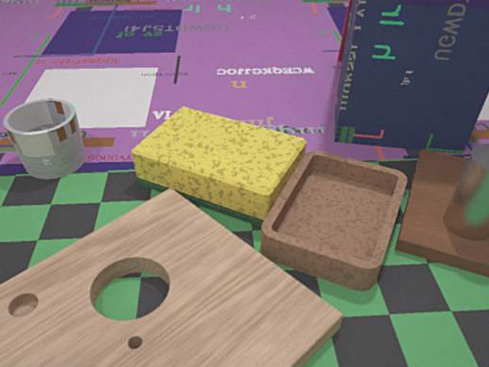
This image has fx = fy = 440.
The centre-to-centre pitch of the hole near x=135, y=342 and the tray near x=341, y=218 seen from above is 15 centimetres.
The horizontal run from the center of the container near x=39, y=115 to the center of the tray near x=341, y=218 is 22 centimetres.
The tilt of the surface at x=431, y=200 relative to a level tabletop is 0 degrees.
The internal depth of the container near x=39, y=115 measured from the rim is 4 centimetres.
